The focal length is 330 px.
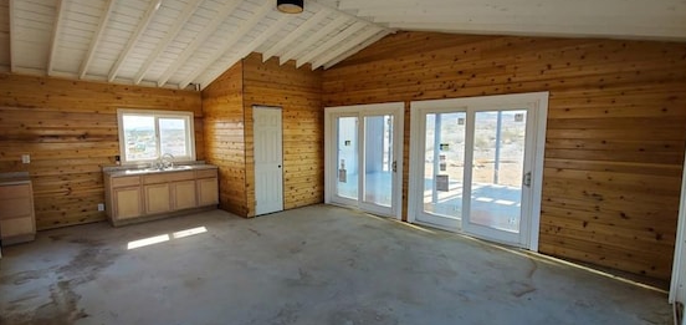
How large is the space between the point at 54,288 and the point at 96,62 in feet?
10.8

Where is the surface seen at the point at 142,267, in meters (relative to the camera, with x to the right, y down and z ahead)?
(-2.25, 1.17, 3.65)

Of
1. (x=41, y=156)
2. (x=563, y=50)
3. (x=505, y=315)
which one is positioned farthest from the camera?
(x=41, y=156)

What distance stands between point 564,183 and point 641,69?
138 centimetres

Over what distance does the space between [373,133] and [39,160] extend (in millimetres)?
5256

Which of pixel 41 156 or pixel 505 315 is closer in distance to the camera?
pixel 505 315

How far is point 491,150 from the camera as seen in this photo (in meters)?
4.51

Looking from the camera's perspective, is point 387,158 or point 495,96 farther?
point 387,158

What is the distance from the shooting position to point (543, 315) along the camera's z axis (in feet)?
9.23

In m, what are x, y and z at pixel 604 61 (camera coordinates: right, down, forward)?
(2.82, -1.09, 3.59)

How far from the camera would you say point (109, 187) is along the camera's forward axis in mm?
5086

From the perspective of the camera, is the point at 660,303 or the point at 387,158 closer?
the point at 660,303

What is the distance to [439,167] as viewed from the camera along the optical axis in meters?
5.07

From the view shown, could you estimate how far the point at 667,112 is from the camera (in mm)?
3313

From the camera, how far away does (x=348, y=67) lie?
610 centimetres

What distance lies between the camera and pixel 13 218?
14.0ft

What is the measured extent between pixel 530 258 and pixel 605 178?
122 cm

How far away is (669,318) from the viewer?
2.79 meters

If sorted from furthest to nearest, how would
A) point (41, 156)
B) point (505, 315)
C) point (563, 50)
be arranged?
point (41, 156)
point (563, 50)
point (505, 315)

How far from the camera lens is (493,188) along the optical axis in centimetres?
459

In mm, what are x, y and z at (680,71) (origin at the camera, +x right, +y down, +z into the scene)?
(3247, -874, 3227)

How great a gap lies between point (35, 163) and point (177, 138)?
2.05 metres

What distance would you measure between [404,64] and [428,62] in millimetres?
427
